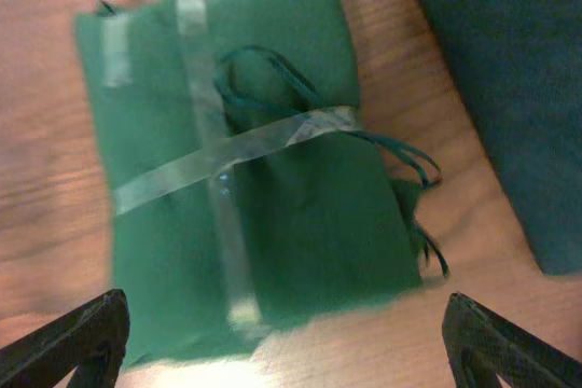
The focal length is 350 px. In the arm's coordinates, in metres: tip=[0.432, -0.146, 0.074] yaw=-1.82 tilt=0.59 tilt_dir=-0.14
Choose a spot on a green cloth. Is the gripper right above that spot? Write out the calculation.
Green cloth: pixel (333, 244)
Spot straight below the gripper: (294, 297)
Gap right in the picture ~ 0.015 m
Gap up in the picture ~ 0.021 m
Picture right, in the arm's axes = (cos(yaw), sin(yaw)) = (cos(-1.82), sin(-1.82)) = (-0.247, -0.969)
Picture up, in the arm's axes = (-sin(yaw), cos(yaw)) = (0.969, -0.247)
Move = gap right * picture right + gap up * picture up = 0.015 * (-0.247, -0.969) + 0.021 * (0.969, -0.247) = (0.017, -0.020) m
Goal = tip + move = (0.432, -0.146) + (0.017, -0.020) = (0.449, -0.166) m
Distance to move = sqrt(0.017**2 + (-0.020)**2) = 0.026 m
Lined up (within 0.02 m)? 0.026 >= 0.02, so no
